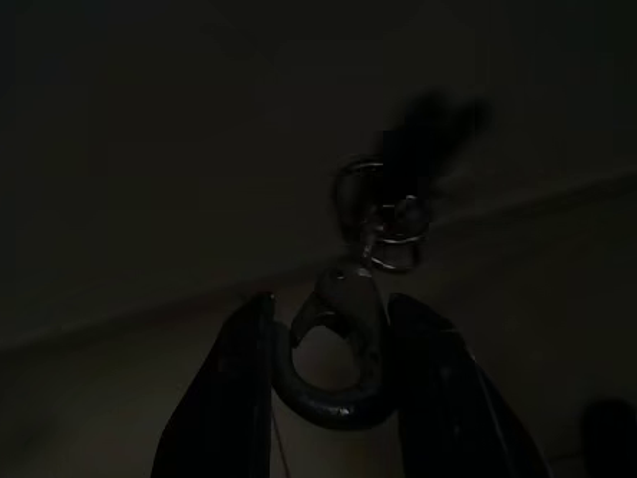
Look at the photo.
Q1. Work out how far pixel 333,404 is from the camera's viewpoint. Measure in centimetres. Leave out the unit.
A1. 9.6

Q2. Looking at this photo, is pixel 353,421 or pixel 631,409 farther from where the picture was taken?
A2. pixel 631,409

Q3. Give me the range from the camera to pixel 33,419. Measure in centimetres. Leave out the unit.
A3. 73.3

Q4. I want to know how far pixel 441,326 is from the camera. Measure in centimetres. Leave out the unit.
A4. 9.2

Q5. Distance of pixel 332,427 from the lens, in centimetres? Leave out the unit.
A5. 9.7

Q6. Is pixel 223,356 at less than 4 cm from the camera? Answer yes or no.
A6. no

